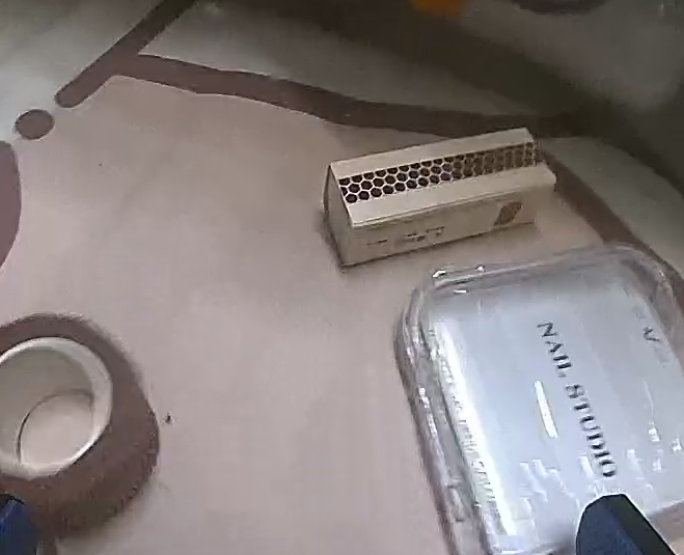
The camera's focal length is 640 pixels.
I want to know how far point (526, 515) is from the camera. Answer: 12.2 cm
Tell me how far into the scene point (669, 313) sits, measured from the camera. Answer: 15.7 cm
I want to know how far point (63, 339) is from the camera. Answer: 12.9 cm
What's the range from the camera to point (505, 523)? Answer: 12.1 cm
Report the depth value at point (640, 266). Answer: 16.1 cm
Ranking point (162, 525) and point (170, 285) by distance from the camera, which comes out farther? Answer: Point (170, 285)
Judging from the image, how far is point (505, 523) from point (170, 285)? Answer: 9.5 cm
